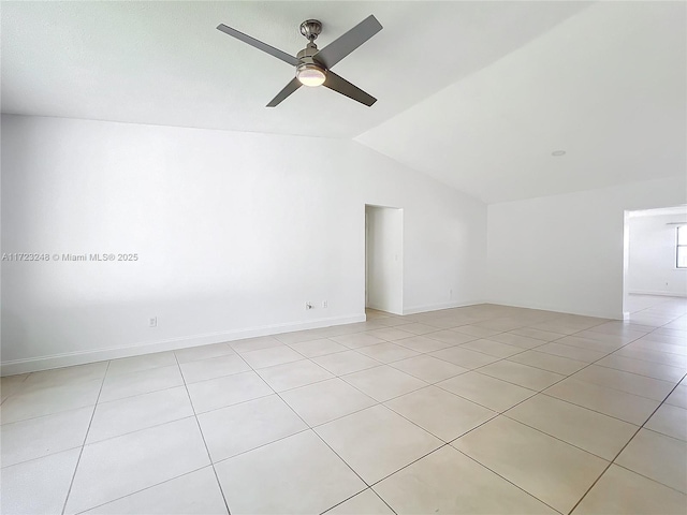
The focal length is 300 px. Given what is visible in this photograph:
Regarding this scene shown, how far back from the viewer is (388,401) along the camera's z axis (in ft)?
8.32

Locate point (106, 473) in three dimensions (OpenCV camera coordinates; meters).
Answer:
(-1.39, 1.27, 1.74)

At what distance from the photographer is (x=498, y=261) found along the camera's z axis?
7.56m

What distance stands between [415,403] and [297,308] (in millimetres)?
2760

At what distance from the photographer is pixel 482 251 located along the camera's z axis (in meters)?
7.68

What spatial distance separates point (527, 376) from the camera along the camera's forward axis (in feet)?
10.00

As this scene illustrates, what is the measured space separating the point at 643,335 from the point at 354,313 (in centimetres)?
453

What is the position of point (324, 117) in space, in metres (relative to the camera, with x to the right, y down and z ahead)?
(-0.26, -1.93, 4.07)

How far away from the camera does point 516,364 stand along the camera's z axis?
11.1 feet

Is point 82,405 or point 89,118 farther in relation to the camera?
point 89,118

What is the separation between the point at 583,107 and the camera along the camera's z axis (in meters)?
3.66

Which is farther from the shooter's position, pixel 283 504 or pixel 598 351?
pixel 598 351

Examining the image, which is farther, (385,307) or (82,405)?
(385,307)

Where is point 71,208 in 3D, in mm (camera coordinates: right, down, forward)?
(-3200, -574, 3484)

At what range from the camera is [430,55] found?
2.82 m

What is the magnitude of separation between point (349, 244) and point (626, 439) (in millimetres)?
4069

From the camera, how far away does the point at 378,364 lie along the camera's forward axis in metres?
3.41

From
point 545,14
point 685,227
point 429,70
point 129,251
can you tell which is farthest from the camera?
point 685,227

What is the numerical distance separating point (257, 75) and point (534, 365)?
4265 mm

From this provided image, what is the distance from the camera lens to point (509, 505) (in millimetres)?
1475

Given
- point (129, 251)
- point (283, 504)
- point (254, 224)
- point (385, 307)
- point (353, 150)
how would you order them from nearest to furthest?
point (283, 504)
point (129, 251)
point (254, 224)
point (353, 150)
point (385, 307)

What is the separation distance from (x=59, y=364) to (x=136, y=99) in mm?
3142

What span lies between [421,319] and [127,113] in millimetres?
5472
